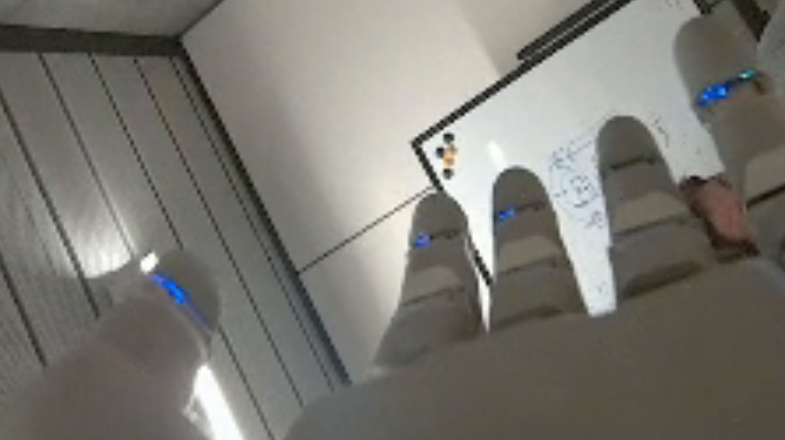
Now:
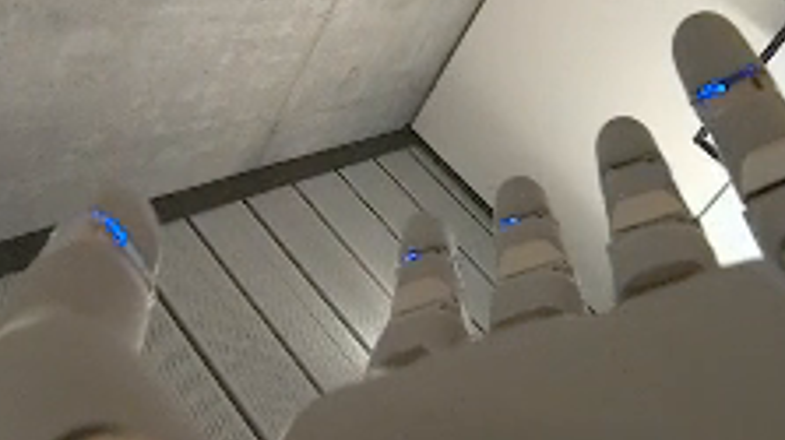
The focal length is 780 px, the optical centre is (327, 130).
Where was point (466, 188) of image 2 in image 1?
[213, 114]
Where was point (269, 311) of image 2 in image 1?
out of view
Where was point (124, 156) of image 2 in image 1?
out of view
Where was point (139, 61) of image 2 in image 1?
out of view
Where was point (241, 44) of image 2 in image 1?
out of view
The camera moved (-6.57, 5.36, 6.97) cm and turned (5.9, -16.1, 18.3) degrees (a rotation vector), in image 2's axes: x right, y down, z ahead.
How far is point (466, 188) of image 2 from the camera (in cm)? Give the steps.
Match in image 1: (213, 114)
Lens distortion: small
With the camera's turn undone = (213, 114) rotated by (-5.9, 16.1, -18.3) degrees = (444, 195)
Shift in x = 444 - 466 = -22 px
Pixels from centre = 444 - 327 = 117 px
Depth = (focal length · move right - pixels from centre · move ahead) / shift = (780 · (-6.57) - 117 · 6.97) / (-22) = (-5124.6 - 815.49) / (-22) = -5940.09 / (-22) = 270.0 cm
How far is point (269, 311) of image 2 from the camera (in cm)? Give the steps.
Match in image 1: out of view, so can't triangulate
Depth by eye ≈ 187.5 cm
